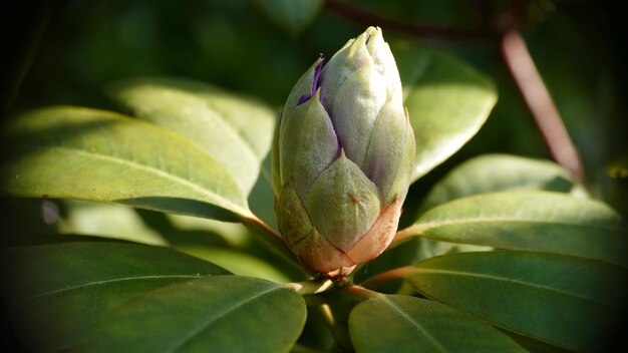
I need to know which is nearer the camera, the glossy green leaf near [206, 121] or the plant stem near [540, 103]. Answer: the glossy green leaf
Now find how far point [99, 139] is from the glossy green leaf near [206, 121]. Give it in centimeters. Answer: Around 3.2 centimeters.
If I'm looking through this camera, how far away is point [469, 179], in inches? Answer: Its depth is about 9.8 inches.
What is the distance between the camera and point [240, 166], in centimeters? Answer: Maybe 22.9 centimeters.
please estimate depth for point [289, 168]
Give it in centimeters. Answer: Looks like 18.1 centimeters.
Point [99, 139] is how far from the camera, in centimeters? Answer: About 21.1 centimeters from the camera.
